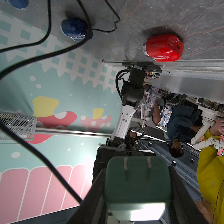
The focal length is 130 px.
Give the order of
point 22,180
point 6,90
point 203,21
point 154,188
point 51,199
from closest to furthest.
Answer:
point 154,188
point 203,21
point 6,90
point 22,180
point 51,199

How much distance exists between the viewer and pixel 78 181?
36.08 inches

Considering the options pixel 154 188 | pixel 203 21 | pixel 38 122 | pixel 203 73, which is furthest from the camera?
pixel 38 122

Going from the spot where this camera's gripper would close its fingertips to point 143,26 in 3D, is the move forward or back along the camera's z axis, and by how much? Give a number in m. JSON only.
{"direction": "forward", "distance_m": 0.117}

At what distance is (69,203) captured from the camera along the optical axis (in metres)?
0.939

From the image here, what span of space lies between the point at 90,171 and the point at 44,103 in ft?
1.713

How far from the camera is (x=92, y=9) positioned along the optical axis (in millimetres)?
232

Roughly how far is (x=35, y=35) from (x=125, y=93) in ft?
1.532

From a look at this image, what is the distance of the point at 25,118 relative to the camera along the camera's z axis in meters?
0.555

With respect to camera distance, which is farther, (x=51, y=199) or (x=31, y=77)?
(x=51, y=199)

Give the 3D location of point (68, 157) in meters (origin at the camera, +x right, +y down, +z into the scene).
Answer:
(-0.254, 0.257, 0.835)

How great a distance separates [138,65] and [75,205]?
0.989 meters

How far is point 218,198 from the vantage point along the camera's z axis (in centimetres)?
69.5

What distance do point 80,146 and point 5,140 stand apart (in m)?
0.344

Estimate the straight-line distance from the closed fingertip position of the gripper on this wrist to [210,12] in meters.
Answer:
0.186

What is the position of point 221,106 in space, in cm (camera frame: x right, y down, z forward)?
(82.1, -3.8, 79.9)

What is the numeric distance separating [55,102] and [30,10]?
0.406 meters

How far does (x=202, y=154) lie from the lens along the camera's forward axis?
0.843 m

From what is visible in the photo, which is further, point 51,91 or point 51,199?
point 51,199

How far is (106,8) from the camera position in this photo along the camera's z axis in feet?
0.684

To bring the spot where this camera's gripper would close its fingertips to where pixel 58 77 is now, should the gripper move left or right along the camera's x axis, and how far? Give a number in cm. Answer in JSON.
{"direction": "left", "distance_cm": 27.7}

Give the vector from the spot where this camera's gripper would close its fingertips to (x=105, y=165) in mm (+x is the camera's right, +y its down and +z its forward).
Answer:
(-27, 23, 90)

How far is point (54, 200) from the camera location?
881 millimetres

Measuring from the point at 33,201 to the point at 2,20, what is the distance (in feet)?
2.773

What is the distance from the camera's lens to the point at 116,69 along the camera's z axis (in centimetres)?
79.7

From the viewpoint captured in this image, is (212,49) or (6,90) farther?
(6,90)

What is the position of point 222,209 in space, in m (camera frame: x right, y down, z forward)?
(0.673, 0.558, 0.665)
